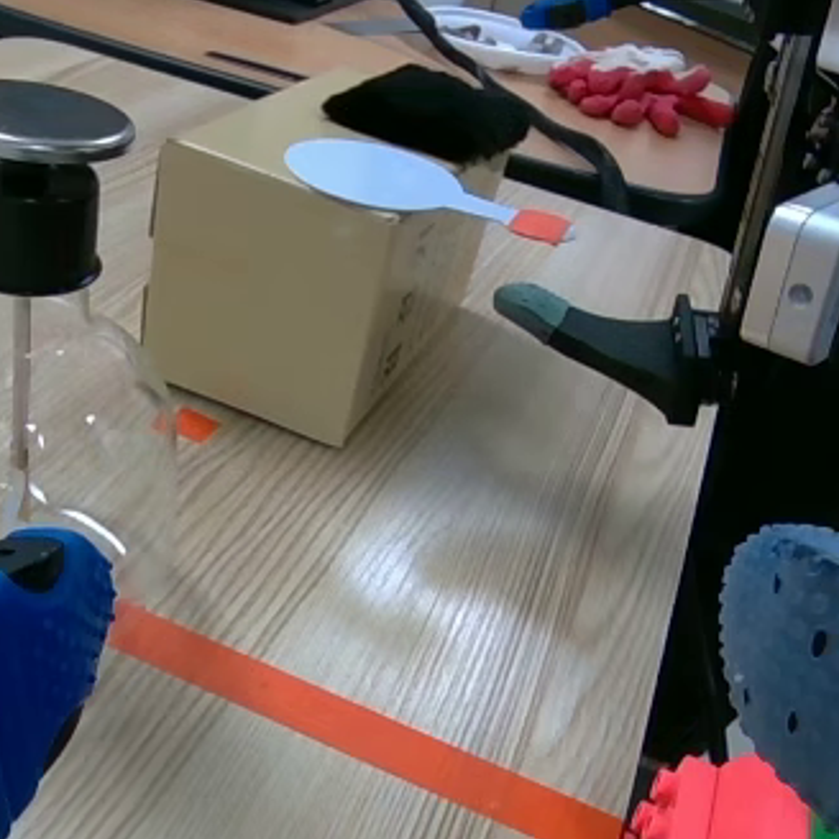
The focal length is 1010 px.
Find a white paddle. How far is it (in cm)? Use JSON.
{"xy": [395, 175], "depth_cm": 38.9}
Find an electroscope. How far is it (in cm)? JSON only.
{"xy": [24, 384], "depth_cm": 26.4}
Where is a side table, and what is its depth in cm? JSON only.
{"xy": [182, 26], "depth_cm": 89.1}
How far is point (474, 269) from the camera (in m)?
0.594
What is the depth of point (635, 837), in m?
0.287
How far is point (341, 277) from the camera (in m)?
0.377
